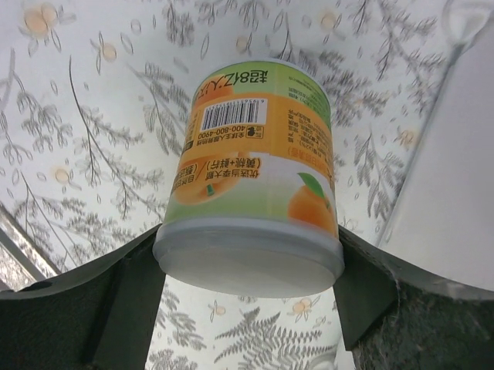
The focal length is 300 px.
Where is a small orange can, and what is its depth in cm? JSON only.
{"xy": [249, 227], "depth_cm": 9.0}
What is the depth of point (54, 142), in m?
0.197
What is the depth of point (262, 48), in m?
0.187
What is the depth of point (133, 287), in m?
0.098
